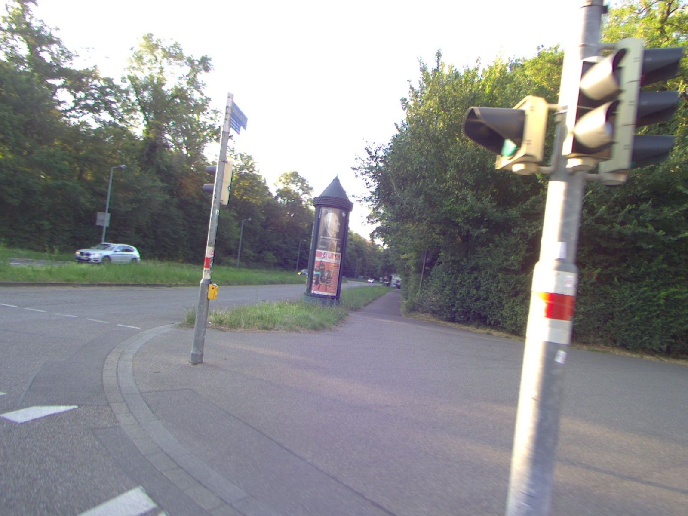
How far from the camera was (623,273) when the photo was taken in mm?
13583

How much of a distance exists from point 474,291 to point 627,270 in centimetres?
471

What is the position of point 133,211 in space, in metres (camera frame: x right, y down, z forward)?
(-19.58, -4.16, 39.33)

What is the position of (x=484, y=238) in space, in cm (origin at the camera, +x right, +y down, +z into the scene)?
(493, -66, 1500)

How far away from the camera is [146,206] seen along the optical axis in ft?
131

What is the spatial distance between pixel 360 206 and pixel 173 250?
3747 cm

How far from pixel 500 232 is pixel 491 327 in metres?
3.39

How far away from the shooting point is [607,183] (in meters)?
2.80

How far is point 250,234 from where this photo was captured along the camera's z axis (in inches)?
3109

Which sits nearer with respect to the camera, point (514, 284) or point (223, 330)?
point (223, 330)

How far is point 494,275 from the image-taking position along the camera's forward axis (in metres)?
14.7

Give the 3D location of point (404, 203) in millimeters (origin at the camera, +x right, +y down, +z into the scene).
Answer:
(2120, -1850, 14980)

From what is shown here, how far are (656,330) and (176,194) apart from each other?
50.5 meters

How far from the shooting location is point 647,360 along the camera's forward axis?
12.5 m

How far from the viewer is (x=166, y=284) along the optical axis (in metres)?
19.9

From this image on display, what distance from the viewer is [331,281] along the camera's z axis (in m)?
17.1

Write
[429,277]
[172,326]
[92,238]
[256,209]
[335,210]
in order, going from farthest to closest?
[256,209] → [92,238] → [429,277] → [335,210] → [172,326]

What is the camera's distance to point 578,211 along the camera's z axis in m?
12.4

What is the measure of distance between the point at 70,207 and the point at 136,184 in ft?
21.3

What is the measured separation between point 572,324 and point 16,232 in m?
37.2

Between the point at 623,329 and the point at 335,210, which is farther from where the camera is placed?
the point at 335,210

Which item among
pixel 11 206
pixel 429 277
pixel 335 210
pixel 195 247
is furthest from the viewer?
pixel 195 247

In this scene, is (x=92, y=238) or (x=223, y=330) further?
(x=92, y=238)
